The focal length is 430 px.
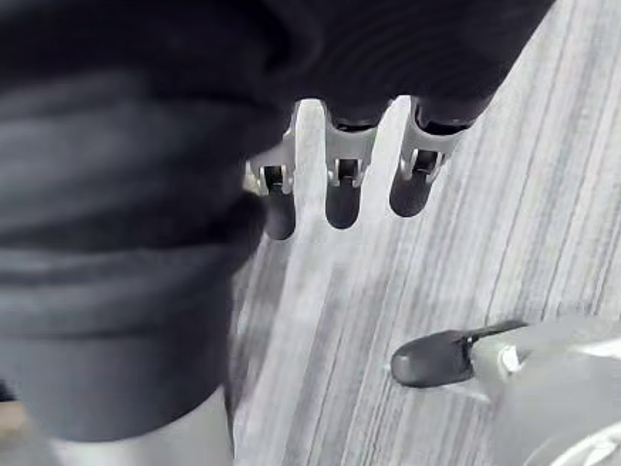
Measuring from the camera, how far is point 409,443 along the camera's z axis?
57.4 centimetres

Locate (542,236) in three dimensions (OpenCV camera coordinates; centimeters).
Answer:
(30.6, 0.5, 55.6)

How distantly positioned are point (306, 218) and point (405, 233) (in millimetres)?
161

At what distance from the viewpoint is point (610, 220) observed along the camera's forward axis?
53.3cm

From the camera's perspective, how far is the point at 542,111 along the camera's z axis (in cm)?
58.2

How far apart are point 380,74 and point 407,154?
0.224 feet

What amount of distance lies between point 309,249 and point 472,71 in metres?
0.591

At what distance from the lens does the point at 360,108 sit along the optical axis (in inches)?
3.95

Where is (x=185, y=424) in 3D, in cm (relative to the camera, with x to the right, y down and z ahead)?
(-1.9, 2.9, 6.4)

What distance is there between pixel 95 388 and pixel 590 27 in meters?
0.724

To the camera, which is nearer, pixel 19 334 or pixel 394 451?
pixel 19 334

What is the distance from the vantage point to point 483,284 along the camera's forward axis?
0.570m

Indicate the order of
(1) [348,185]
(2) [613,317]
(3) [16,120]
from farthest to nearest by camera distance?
1. (2) [613,317]
2. (1) [348,185]
3. (3) [16,120]

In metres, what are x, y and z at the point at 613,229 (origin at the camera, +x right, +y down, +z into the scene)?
(0.384, -0.004, 0.530)

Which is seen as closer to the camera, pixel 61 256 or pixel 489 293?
pixel 61 256

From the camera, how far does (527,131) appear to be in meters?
0.584

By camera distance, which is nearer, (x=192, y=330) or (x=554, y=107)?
(x=192, y=330)

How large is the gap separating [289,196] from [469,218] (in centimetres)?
49.5

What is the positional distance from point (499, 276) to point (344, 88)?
0.549 meters

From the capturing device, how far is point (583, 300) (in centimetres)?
52.8

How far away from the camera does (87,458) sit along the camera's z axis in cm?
6.1

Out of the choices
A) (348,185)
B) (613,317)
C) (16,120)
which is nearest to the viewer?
(16,120)

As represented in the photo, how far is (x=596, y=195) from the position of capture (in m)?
0.543
